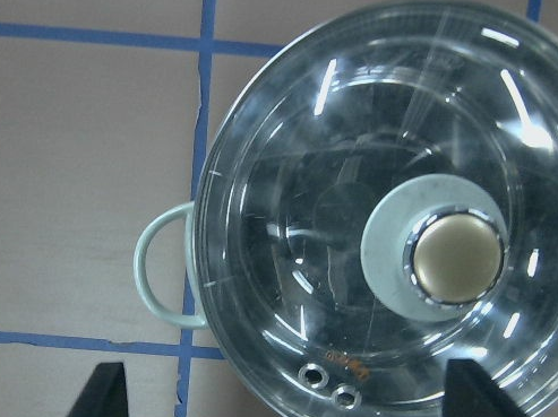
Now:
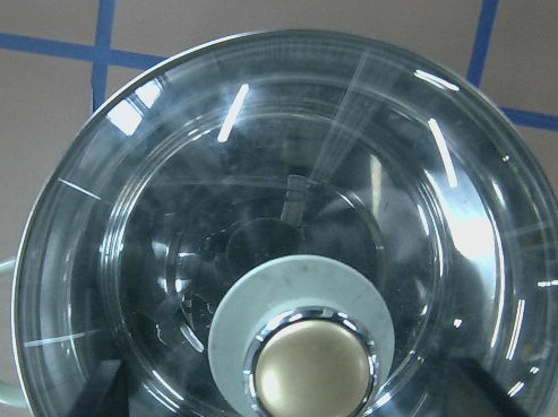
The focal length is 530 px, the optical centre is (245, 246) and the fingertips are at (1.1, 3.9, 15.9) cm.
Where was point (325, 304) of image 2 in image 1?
[457, 208]
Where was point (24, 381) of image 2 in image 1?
[203, 304]
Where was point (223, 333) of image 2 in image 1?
[373, 241]
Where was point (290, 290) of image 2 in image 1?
[425, 202]
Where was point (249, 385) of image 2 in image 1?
[408, 273]
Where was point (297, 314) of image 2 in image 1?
[440, 214]
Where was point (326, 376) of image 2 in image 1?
[469, 256]
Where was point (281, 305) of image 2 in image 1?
[420, 212]
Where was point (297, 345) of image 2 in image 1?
[444, 237]
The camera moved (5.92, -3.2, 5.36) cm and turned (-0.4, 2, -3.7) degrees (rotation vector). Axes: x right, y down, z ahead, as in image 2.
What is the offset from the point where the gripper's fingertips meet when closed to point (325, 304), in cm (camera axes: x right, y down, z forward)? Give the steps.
In image 1: (457, 208)
Lens distortion: small
Without the rotation = (457, 208) rotated by (0.4, -2, 3.7) degrees = (438, 218)
Parallax in x = 438 − 325 = 113 px
Pixels from centre = 438 − 245 = 193 px
Depth = (focal length × move right − pixels from centre × move ahead) ÷ parallax = (530 × 5.92 − 193 × 5.36) ÷ 113 = (3137.6 − 1034.48) ÷ 113 = 2103.12 ÷ 113 = 18.6 cm
Right of the camera = (x − centre x) × depth ÷ focal length = (325 − 245) × 18.6 ÷ 530 = 2.8 cm
Down from the camera = (y − centre y) × depth ÷ focal length = (304 − 246) × 18.6 ÷ 530 = 2.0 cm
Offset = (right, down, depth) − fingertips = (2.8, 2.0, 18.6) − (1.1, 3.9, 15.9) = (1.7, -1.9, 2.7) cm
Would closing now pinch that exact spot? no
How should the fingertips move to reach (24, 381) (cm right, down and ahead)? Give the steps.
In image 1: (203, 304)
Lens distortion: small
Without the rotation = (203, 304) rotated by (0.4, -2, 3.7) degrees = (181, 297)
Parallax in x = 181 − 24 = 157 px
Pixels from centre = 181 − 245 = -64 px
Depth = (focal length × move right − pixels from centre × move ahead) ÷ parallax = (530 × 5.92 − (-64) × 5.36) ÷ 157 = (3137.6 − (-343.04)) ÷ 157 = 3480.64 ÷ 157 = 22.2 cm
Right of the camera = (x − centre x) × depth ÷ focal length = (24 − 245) × 22.2 ÷ 530 = -9.3 cm
Down from the camera = (y − centre y) × depth ÷ focal length = (381 − 246) × 22.2 ÷ 530 = 5.7 cm
Offset = (right, down, depth) − fingertips = (-9.3, 5.7, 22.2) − (1.1, 3.9, 15.9) = (-10.4, 1.8, 6.3) cm
Would closing now pinch that exact spot? no
